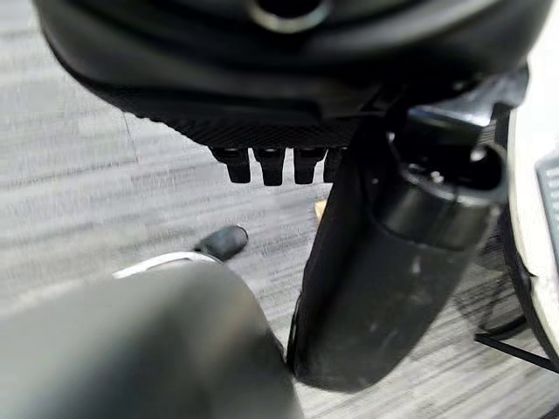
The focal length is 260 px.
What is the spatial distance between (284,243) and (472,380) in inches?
26.69

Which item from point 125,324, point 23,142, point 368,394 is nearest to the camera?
point 125,324

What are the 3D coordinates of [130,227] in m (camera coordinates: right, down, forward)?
(-0.333, 0.015, 0.537)

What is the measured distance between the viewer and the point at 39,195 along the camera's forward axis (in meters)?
0.500

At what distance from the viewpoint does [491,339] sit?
741mm

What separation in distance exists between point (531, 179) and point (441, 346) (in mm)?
578

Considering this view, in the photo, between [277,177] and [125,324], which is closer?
[125,324]

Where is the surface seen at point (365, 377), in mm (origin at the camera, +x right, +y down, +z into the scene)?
(20, 44, 75)

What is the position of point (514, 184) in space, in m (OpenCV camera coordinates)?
(0.283, -0.046, 0.340)

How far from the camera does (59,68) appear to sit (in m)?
0.516

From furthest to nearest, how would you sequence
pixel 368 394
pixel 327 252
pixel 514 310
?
pixel 514 310 > pixel 368 394 > pixel 327 252

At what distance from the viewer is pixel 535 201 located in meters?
0.322

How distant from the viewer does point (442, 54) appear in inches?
1.65

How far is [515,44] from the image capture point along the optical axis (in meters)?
0.041

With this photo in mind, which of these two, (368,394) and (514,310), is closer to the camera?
(368,394)

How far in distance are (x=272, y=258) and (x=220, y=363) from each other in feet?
1.723

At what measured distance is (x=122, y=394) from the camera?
0.068 metres

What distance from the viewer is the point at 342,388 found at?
8.3 cm

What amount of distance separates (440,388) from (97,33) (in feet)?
3.090

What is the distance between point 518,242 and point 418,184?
1.371 feet

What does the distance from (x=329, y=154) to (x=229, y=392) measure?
0.096 meters

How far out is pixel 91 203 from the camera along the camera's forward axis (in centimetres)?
52.1

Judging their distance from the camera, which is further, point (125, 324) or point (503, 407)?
point (503, 407)
